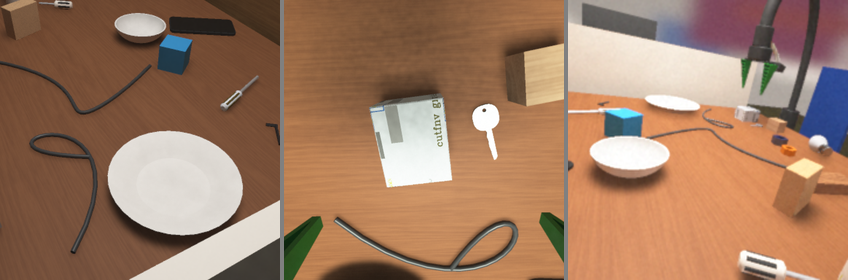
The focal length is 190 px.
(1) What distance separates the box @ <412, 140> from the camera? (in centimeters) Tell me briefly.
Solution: That's 15.3cm.
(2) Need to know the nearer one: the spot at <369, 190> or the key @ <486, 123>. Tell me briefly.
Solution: Pretty sure it's the key @ <486, 123>.
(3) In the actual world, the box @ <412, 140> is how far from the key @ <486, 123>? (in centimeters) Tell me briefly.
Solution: I get 7.9cm.
